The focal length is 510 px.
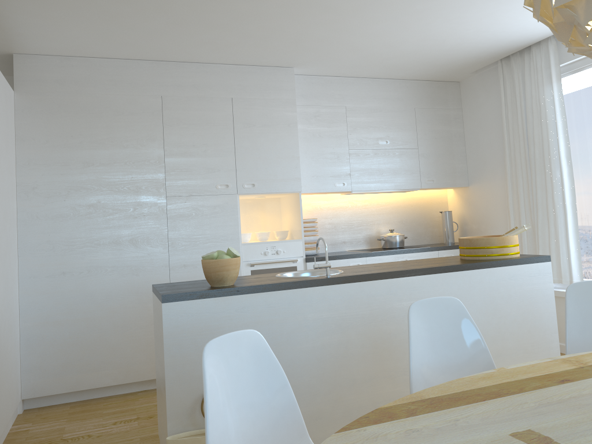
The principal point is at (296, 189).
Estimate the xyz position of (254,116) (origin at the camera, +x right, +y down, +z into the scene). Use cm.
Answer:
(-37, -65, 456)

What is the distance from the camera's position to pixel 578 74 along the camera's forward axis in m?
4.30

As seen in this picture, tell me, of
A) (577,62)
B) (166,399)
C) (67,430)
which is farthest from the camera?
(577,62)

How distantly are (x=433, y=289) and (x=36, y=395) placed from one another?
299cm

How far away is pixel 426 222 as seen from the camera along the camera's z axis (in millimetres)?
5750

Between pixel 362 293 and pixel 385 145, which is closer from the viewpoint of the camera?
pixel 362 293

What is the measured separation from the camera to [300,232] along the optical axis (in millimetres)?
4664

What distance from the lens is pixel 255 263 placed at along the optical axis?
442cm

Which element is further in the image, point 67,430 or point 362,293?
point 67,430

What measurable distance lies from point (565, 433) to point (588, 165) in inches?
144

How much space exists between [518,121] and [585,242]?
1.21m

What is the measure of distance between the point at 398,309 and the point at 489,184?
2846mm

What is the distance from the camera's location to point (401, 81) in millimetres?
5350

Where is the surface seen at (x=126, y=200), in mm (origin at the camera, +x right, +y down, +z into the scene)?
(-1367, 90, 4122)

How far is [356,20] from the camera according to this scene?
373cm

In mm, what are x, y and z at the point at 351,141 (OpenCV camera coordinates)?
(555, -475, 5089)

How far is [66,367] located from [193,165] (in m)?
1.84

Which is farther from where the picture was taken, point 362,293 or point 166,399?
point 362,293

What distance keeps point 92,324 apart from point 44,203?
1.00 m

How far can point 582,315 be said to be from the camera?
2295 millimetres

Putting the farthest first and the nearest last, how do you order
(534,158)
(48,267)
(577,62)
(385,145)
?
(385,145) > (534,158) > (577,62) > (48,267)

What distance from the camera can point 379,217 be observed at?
5.56 meters

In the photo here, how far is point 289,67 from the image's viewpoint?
15.5 feet
